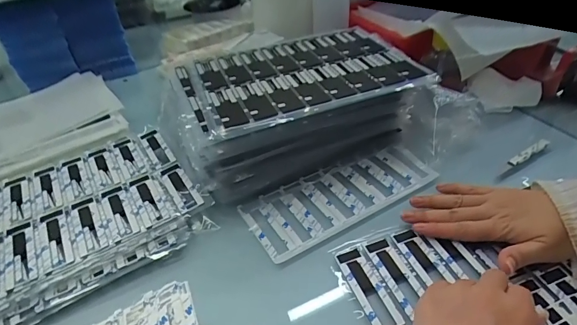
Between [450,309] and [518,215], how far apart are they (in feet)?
0.52

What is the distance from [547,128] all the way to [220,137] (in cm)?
48.0

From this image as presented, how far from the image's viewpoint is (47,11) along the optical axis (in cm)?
62.7

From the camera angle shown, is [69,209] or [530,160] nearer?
[69,209]

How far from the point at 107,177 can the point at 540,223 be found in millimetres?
476

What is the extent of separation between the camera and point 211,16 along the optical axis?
35.06 inches

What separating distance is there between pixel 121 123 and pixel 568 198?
0.57 metres

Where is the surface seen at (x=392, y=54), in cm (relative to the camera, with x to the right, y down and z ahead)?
(14.0, -14.4, 49.8)

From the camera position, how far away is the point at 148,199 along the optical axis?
42.8 centimetres

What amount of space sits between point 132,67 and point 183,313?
2.038ft

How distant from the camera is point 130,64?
76.8 centimetres

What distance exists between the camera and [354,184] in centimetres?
45.3

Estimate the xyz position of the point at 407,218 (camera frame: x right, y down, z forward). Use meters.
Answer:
(0.127, 0.059, 0.397)

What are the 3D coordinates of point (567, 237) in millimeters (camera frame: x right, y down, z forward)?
(253, 68, 336)

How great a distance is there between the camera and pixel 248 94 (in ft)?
1.48

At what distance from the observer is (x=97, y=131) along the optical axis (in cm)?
54.5

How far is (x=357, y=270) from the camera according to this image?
36.3cm

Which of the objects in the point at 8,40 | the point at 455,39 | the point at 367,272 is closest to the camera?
the point at 367,272

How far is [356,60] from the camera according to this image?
491 millimetres

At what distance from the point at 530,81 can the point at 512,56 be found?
61mm

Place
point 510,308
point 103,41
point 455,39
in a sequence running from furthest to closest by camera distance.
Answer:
point 103,41 → point 455,39 → point 510,308

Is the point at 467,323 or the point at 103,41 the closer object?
the point at 467,323

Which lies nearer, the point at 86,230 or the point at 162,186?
the point at 86,230
